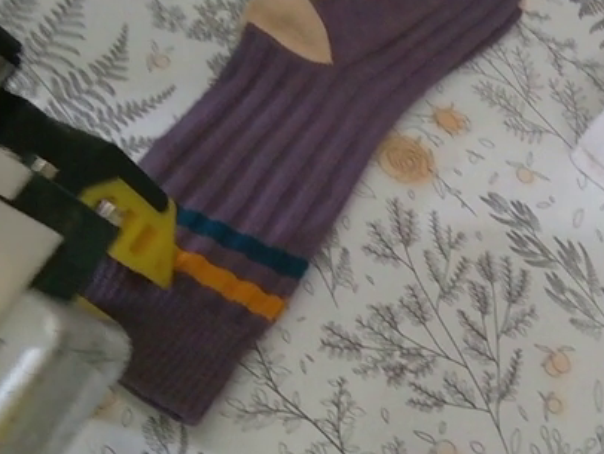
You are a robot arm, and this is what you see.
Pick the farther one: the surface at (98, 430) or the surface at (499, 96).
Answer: surface at (499, 96)
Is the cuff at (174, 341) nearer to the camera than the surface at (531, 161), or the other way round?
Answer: cuff at (174, 341)
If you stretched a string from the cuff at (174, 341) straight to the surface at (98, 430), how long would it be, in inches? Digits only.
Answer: 1.6
